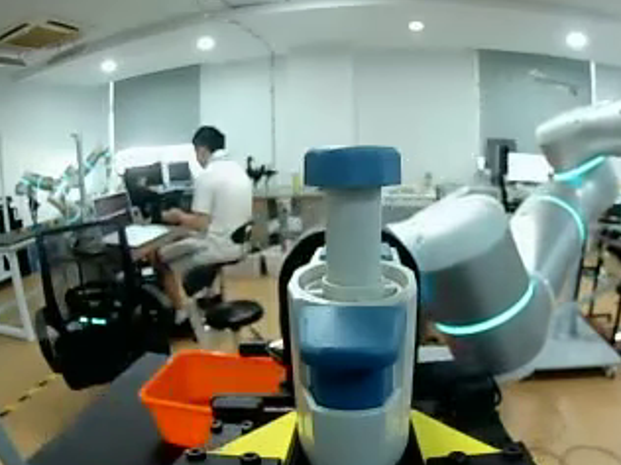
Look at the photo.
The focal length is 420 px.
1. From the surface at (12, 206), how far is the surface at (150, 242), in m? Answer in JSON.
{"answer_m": 3.578}
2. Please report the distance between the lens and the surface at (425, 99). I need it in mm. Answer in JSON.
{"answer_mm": 4979}
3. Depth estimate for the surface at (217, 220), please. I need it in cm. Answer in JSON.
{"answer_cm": 256.4}
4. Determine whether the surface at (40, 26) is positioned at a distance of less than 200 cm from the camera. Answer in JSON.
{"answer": false}
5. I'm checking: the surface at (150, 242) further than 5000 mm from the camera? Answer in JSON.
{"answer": false}
